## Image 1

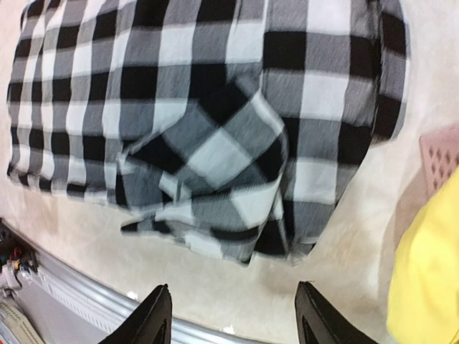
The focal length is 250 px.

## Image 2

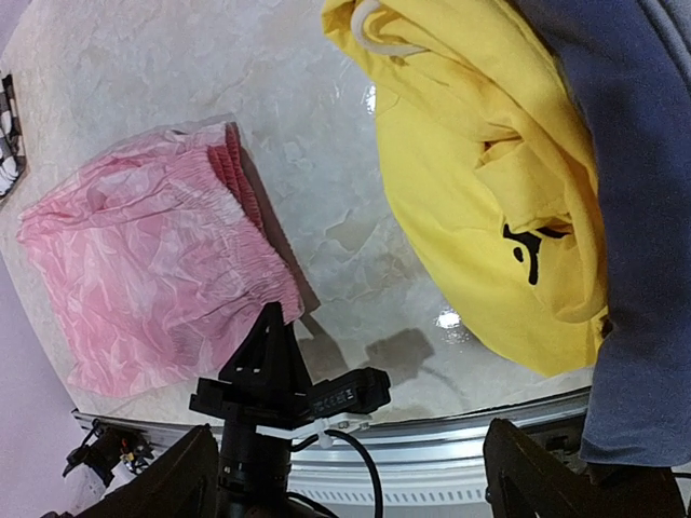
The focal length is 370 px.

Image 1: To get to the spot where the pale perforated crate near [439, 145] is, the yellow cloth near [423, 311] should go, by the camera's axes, 2.0 centimeters right, 13.2 centimeters up and 2.2 centimeters forward.
